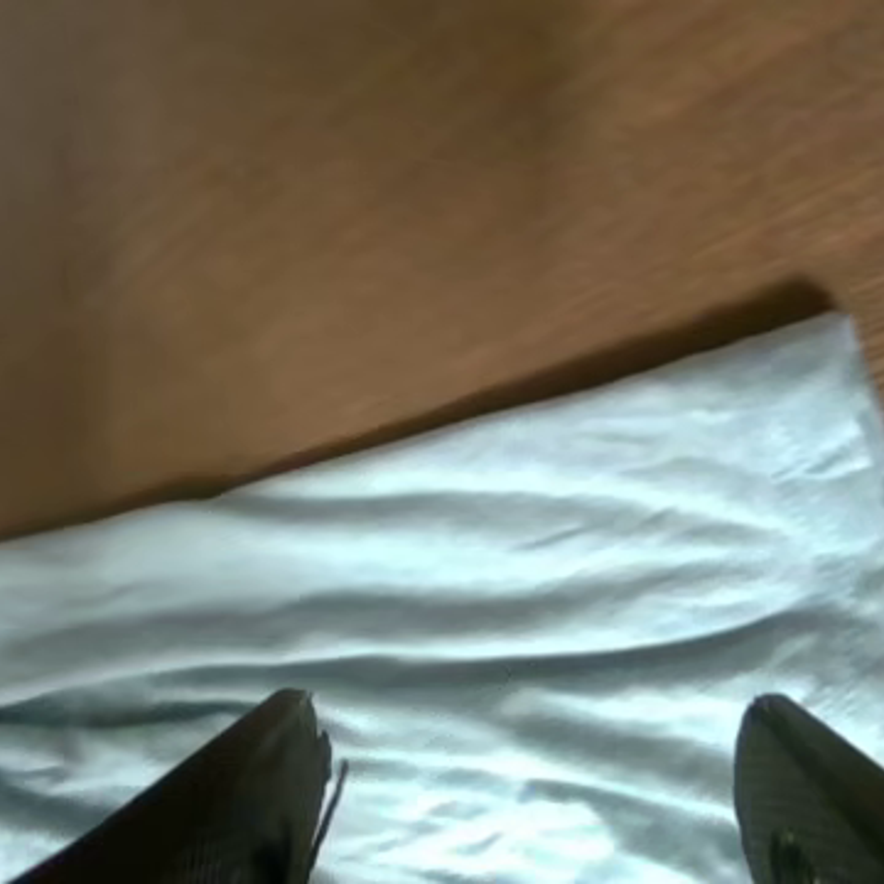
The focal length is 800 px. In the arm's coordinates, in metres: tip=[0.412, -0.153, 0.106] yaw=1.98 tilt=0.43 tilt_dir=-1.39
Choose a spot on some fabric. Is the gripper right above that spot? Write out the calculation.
Fabric: pixel (531, 585)
Going straight down, the gripper lands at: (722, 445)
Offset right in the picture ≈ -0.051 m
Offset up in the picture ≈ -0.051 m
Picture right, in the arm's axes = (cos(yaw), sin(yaw)) = (cos(1.98), sin(1.98)) = (-0.398, 0.917)
Picture up, in the arm's axes = (-sin(yaw), cos(yaw)) = (-0.917, -0.398)
Move = offset right × picture right + offset up × picture up = -0.051 × (-0.398, 0.917) + (-0.051) × (-0.917, -0.398) = (0.067, -0.026) m
Target = tip + move = (0.412, -0.153) + (0.067, -0.026) = (0.479, -0.179) m
Length of the move = √(0.067² + (-0.026)²) = 0.072 m
Lined up (within 0.02 m)? 0.072 ≥ 0.02, so no
